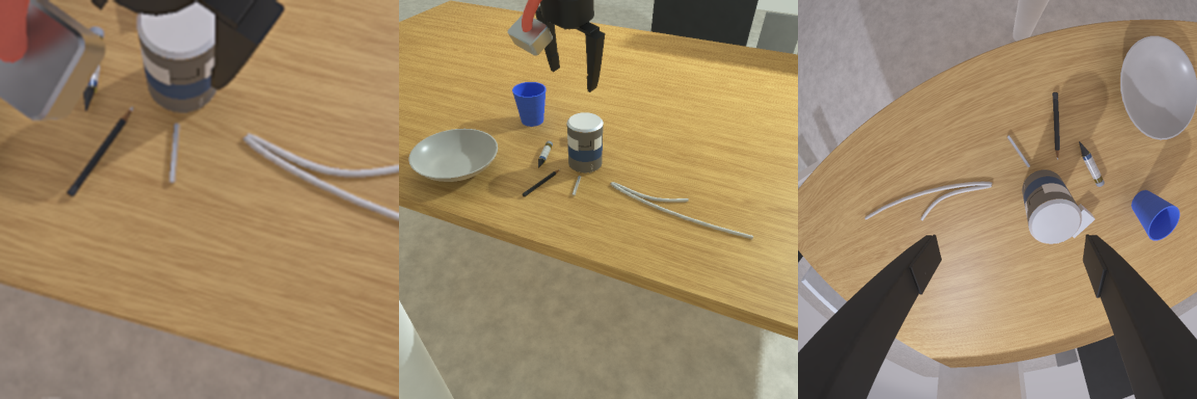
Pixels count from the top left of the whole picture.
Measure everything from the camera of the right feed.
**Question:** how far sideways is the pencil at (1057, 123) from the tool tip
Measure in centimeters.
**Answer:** Right by 5.4cm

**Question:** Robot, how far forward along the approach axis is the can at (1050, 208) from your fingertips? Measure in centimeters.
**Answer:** Approx. 15.4cm

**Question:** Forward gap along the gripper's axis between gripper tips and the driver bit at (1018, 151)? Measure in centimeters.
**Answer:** Approx. 24.5cm

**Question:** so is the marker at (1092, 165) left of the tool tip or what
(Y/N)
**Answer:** N

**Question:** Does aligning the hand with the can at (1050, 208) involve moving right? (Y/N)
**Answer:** Y

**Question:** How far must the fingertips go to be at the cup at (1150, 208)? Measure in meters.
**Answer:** Approx. 0.337m

